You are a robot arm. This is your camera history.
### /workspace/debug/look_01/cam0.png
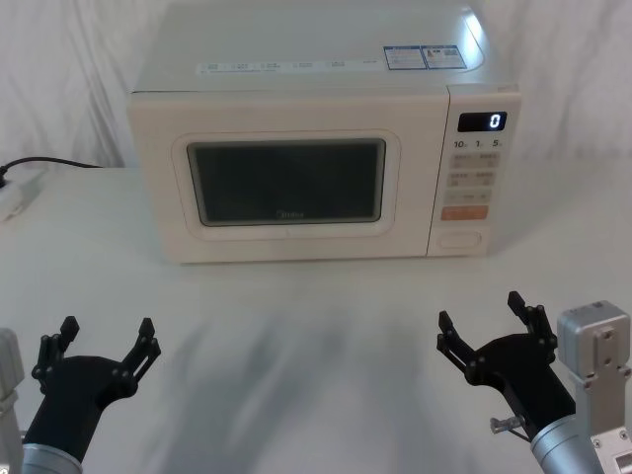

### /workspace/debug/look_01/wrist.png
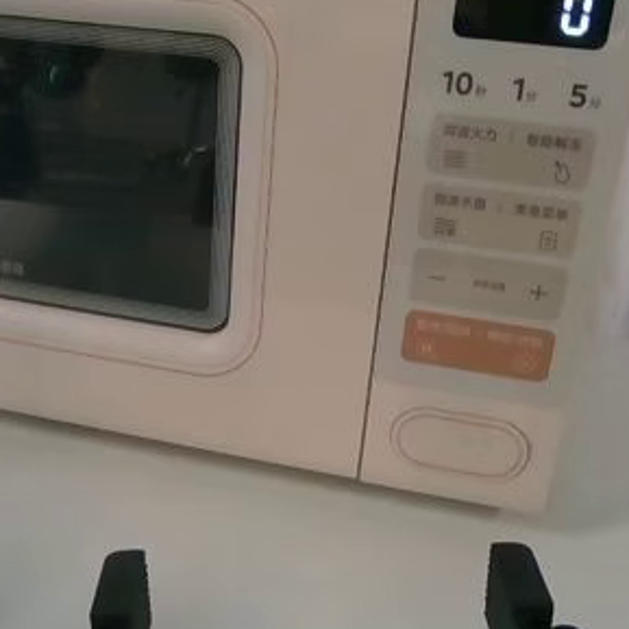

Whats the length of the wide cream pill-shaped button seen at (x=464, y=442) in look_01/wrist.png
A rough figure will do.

6 cm

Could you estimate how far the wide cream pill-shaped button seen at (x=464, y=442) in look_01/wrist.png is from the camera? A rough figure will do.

36 cm

